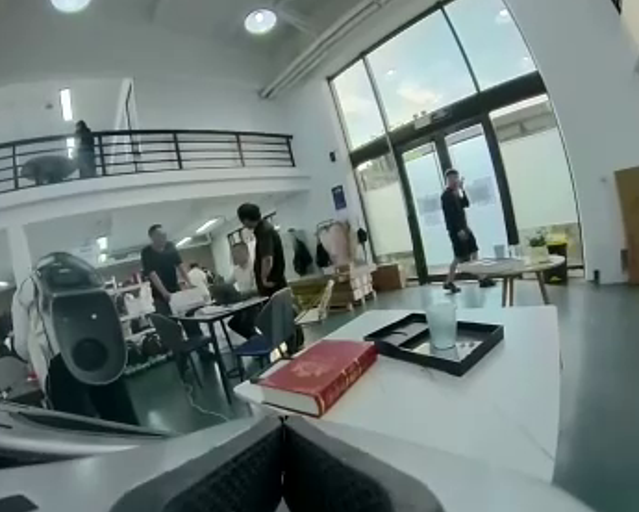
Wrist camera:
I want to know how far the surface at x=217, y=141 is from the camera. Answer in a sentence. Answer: The depth is 4.74 m.
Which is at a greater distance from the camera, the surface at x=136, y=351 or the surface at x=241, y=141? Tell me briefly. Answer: Probably the surface at x=241, y=141.
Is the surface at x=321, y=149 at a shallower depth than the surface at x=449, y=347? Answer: Nope.
